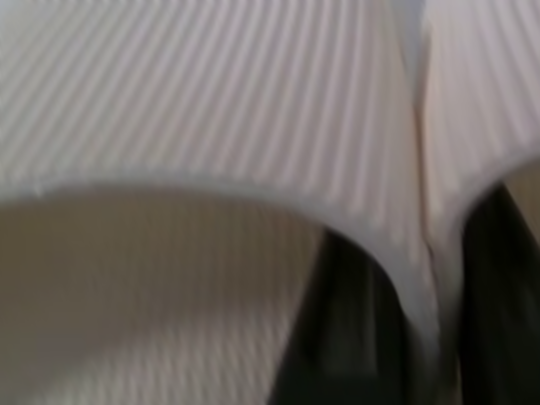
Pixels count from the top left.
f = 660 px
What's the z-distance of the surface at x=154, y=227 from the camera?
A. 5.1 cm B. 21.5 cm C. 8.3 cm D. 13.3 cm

D

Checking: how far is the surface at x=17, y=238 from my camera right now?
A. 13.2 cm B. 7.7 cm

A

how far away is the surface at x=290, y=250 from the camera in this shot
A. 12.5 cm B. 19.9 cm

A

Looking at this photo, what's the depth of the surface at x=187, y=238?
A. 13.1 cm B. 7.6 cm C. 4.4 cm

A

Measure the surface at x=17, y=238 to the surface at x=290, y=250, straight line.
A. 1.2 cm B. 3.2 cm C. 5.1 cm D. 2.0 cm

C

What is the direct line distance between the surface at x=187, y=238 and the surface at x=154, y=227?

0.7 cm

